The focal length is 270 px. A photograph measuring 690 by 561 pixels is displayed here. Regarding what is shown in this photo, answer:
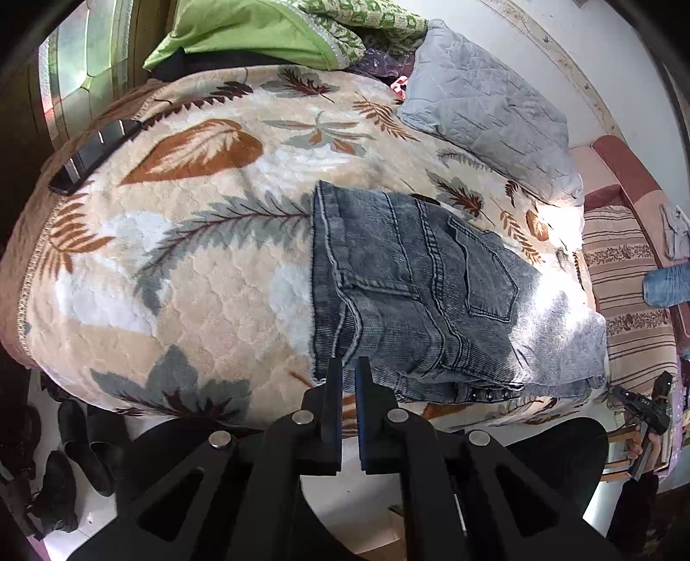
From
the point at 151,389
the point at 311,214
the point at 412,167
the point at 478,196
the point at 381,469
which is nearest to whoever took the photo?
the point at 381,469

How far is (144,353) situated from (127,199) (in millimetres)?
150

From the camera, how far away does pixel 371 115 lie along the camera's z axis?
404mm

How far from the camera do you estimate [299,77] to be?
0.38 m

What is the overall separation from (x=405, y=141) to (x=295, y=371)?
0.44 metres

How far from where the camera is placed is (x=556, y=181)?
1.684ft

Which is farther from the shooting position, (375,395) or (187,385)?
(187,385)

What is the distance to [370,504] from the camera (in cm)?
49.5

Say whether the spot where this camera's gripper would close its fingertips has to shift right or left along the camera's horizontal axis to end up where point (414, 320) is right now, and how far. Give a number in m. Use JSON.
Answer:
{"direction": "right", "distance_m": 0.051}

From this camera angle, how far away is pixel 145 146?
204 millimetres

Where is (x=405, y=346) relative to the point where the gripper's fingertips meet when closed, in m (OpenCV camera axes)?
(0.042, -0.001, 0.044)

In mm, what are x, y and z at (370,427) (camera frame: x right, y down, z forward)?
(9, 41, 76)

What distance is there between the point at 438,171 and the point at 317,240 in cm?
32.4

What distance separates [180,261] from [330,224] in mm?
127

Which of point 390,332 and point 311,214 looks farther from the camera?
point 311,214

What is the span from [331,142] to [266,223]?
19.2 cm

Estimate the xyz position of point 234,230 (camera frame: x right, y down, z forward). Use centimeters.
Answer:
(-9.5, -5.8, 21.0)

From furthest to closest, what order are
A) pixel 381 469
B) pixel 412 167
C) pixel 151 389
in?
pixel 412 167
pixel 151 389
pixel 381 469

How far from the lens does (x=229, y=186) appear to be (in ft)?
0.73

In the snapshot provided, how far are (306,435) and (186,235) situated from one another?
0.637 ft

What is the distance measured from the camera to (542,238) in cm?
53.3

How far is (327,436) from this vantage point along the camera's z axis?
73 mm

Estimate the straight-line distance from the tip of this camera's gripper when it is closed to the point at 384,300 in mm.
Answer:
70

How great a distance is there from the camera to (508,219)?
0.47 meters

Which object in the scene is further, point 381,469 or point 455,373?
point 455,373

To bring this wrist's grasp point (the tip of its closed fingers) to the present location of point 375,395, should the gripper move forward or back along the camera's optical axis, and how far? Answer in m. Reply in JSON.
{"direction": "back", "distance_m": 0.040}

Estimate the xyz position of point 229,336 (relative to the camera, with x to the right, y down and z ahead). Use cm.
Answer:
(-8.5, 3.0, 18.1)
